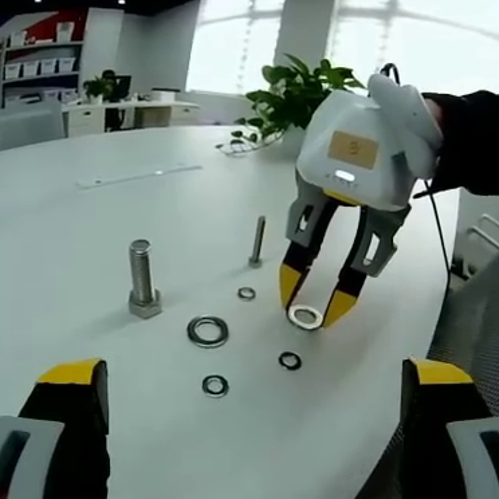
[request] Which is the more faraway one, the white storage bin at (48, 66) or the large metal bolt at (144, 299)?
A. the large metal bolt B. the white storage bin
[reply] B
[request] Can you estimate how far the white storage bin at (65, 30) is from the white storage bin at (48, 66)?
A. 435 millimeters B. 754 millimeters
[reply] B
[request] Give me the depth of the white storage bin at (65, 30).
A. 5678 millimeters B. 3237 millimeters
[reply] B
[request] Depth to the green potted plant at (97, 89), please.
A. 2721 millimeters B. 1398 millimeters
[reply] A
